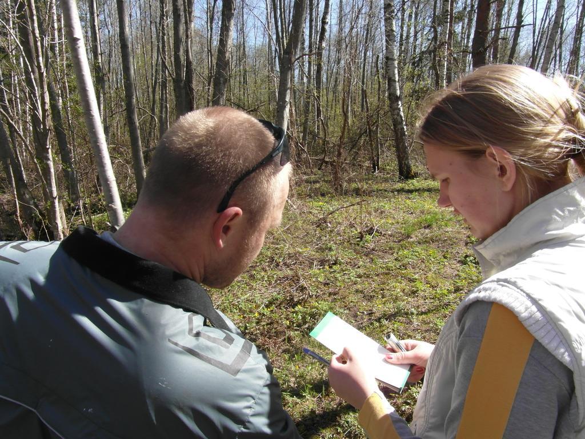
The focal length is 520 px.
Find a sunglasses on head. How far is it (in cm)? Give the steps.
Location: (271, 155)
Edges: (218, 212), (285, 132)
Apparent span = sqrt((285 - 218)^2 + (212 - 132)^2) = 104 px
True span: about 14.7 cm
Depth = focal length * true span / apparent span = 520 * 14.7 / 104 = 73.5 cm
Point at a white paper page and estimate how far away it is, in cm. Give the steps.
Location: (361, 347)
Edges: (319, 322), (406, 379)
Apparent span = sqrt((406 - 319)^2 + (379 - 322)^2) = 104 px
True span: about 17.7 cm
Depth = focal length * true span / apparent span = 520 * 17.7 / 104 = 88.5 cm
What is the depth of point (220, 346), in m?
0.56
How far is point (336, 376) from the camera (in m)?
0.73
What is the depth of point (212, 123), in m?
0.66
